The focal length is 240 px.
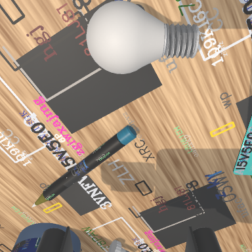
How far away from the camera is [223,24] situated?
0.434ft

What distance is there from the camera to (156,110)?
15.8 centimetres

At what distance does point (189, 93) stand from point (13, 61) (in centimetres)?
11.1

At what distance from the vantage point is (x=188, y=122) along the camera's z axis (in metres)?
0.163

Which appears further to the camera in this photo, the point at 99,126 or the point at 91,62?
the point at 99,126

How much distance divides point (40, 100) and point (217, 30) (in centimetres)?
11.7

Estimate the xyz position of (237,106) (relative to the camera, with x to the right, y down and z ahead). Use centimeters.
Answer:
(7.5, -1.3, 15.6)

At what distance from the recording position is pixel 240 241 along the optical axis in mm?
224

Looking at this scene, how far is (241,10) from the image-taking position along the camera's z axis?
0.422 feet

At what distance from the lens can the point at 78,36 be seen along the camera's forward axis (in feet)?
0.447

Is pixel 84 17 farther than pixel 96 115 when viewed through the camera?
No

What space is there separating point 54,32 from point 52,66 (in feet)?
0.065

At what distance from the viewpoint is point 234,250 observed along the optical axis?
23.0 centimetres

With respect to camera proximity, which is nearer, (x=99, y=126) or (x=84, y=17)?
(x=84, y=17)

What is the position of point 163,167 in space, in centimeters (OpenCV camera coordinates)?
(2.9, 3.2, 18.1)

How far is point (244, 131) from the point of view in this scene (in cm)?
16.5

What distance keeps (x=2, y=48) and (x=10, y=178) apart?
3.91 inches
